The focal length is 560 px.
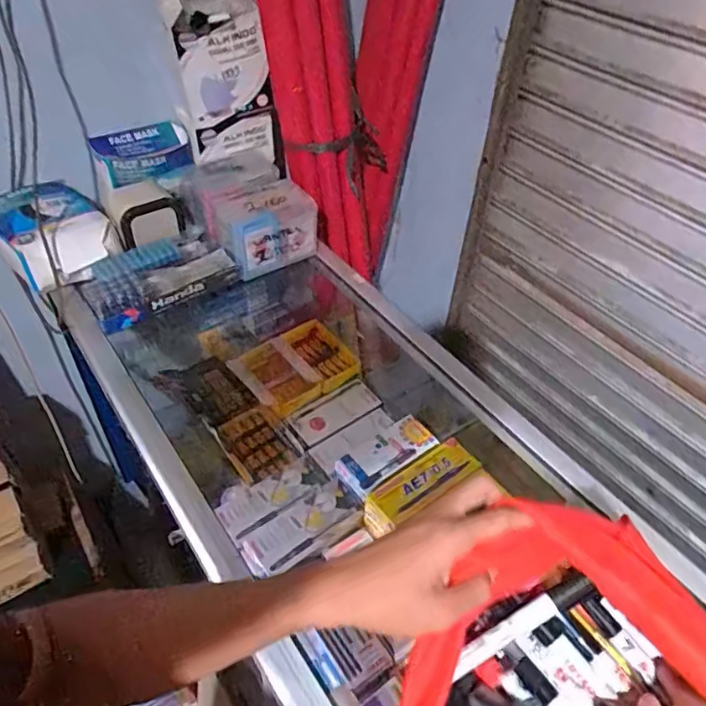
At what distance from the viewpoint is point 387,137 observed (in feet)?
3.32

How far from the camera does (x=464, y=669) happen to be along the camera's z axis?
1.318ft

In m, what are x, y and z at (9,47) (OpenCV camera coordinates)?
(-0.432, -0.385, 0.704)

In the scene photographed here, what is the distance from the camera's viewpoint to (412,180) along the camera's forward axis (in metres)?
1.28

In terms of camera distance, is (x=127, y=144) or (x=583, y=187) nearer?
(x=127, y=144)

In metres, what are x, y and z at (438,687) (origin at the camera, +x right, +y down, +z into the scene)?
(0.058, 0.229, 0.382)

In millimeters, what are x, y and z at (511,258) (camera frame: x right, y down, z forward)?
(287, -170, 1009)

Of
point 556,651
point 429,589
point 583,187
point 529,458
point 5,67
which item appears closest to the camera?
point 429,589

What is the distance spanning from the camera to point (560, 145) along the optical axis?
85.8cm

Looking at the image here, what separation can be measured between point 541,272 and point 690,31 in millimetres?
417

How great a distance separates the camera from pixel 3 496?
2.532 ft

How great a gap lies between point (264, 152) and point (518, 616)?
2.415 ft

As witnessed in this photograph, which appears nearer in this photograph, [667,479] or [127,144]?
[127,144]

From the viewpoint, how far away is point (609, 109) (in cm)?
76.3

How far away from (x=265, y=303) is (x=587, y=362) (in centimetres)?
59.4

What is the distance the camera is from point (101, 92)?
90.7cm

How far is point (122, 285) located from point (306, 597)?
45.7 cm

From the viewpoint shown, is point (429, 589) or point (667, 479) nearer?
point (429, 589)

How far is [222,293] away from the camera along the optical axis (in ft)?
3.20

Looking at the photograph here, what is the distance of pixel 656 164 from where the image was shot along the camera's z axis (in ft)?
2.50

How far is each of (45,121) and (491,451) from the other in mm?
851

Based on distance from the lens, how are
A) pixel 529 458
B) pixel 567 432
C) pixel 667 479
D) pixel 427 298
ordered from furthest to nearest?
pixel 427 298 > pixel 567 432 > pixel 667 479 > pixel 529 458

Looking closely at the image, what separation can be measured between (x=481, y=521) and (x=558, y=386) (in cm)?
77.3
